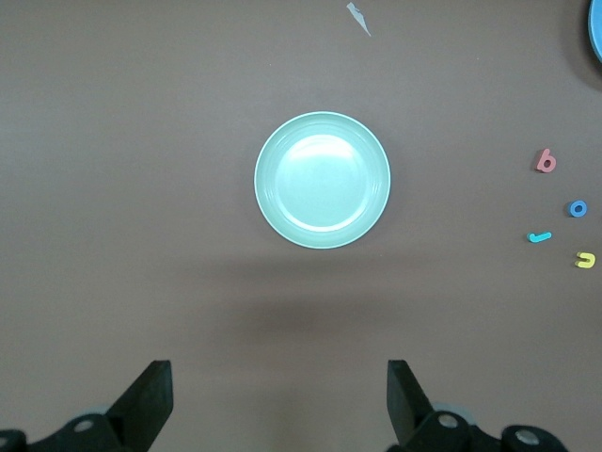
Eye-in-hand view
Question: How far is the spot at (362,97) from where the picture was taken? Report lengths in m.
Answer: Approximately 0.536 metres.

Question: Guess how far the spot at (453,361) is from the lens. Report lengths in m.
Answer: Approximately 0.590 metres.

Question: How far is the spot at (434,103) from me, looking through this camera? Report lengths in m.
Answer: Approximately 0.535 metres.

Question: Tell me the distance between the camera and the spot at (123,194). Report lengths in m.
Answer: Approximately 0.561 metres.

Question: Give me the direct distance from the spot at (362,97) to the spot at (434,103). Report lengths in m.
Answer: Approximately 0.106 metres.

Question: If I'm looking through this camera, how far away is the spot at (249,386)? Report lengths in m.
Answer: Approximately 0.603 metres.

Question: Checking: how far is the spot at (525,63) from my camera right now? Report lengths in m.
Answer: Approximately 0.525 metres.

